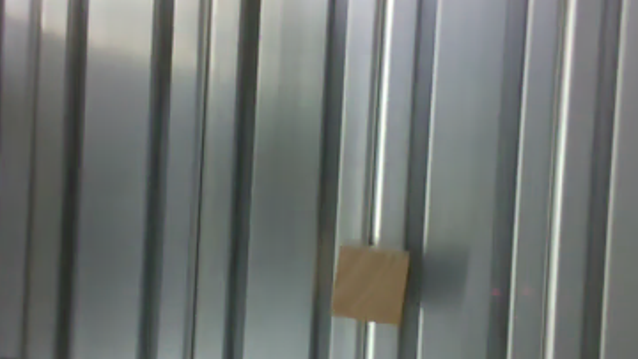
- Can you estimate how far pixel (491, 282) is from pixel (316, 15)? In m, please.
- 0.144 meters
- Depth of pixel (233, 62) from the viewer? In m, please.
- 0.368 meters
- Could you estimate how far pixel (316, 15) is from the camera? In m, please.
- 0.364 meters
- How long would a straight line from pixel (233, 62) to pixel (598, 255) be? In m, please.
- 0.185 meters
- Checking: how far is pixel (491, 282) from my camera right now? In m, please.
- 0.356 meters
- What is the true 3D distance from pixel (272, 50) to pixel (192, 152)? In m, please.
- 0.060 meters
- Estimate the distance from the camera to pixel (598, 255). In m, please.
- 0.353 meters
